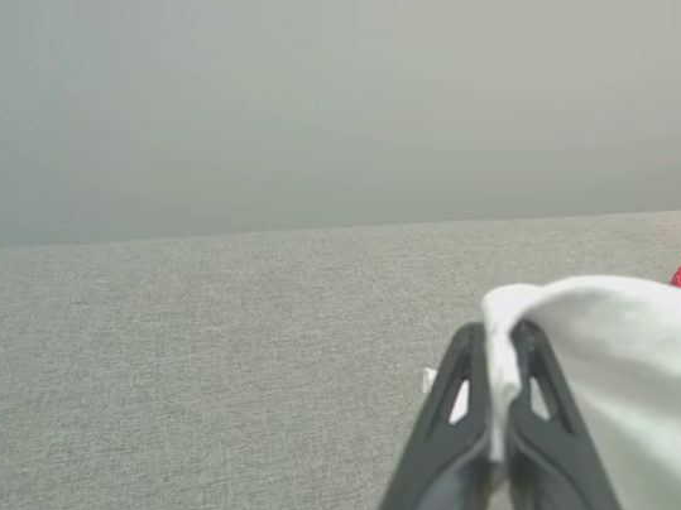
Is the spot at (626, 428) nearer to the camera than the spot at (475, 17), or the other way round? The spot at (626, 428)
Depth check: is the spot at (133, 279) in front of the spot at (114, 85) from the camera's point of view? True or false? True
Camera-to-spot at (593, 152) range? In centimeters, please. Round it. 74 cm
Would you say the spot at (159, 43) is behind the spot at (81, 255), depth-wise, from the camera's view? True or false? True
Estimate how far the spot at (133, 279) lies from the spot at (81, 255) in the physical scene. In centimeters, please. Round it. 5 cm
